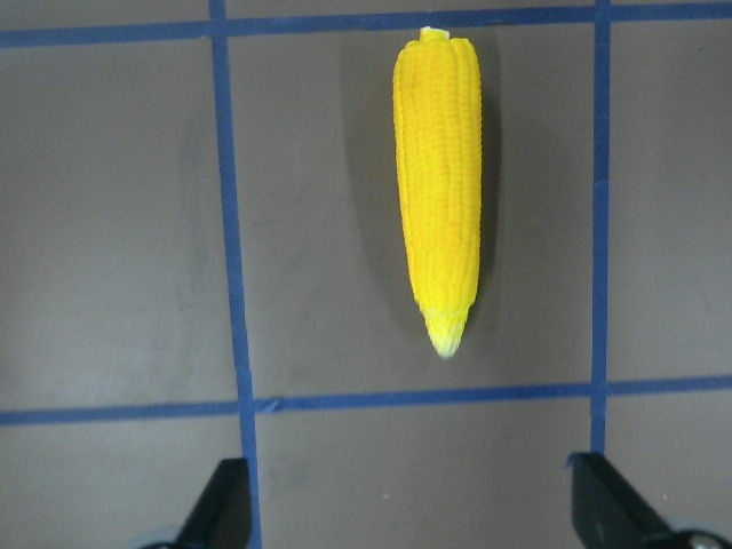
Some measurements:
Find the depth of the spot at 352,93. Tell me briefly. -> Estimated at 12.8 in.
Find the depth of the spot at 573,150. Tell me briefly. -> Estimated at 13.1 in.
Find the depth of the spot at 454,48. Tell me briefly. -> Estimated at 11.2 in.
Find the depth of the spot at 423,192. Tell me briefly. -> Estimated at 11.6 in.
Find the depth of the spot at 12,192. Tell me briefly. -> Estimated at 13.0 in.
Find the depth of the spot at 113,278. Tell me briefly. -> Estimated at 13.4 in.
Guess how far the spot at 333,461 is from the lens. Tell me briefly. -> I'd estimate 14.2 in.
